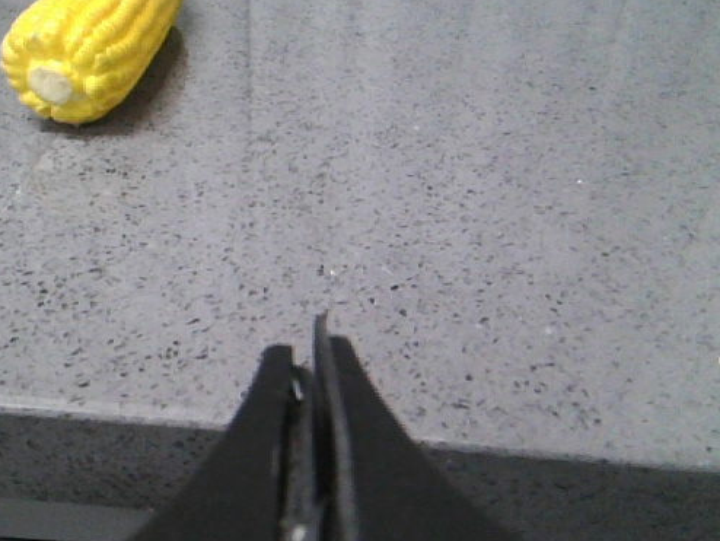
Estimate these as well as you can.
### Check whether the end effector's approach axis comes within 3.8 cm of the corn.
No

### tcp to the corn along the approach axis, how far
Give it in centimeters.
20

